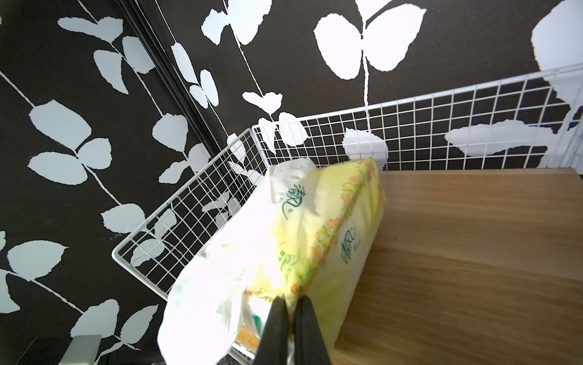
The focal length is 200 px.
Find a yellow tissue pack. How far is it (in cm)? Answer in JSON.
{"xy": [326, 221], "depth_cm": 11.2}
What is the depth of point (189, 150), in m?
0.639
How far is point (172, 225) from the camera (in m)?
0.630
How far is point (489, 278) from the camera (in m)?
0.123
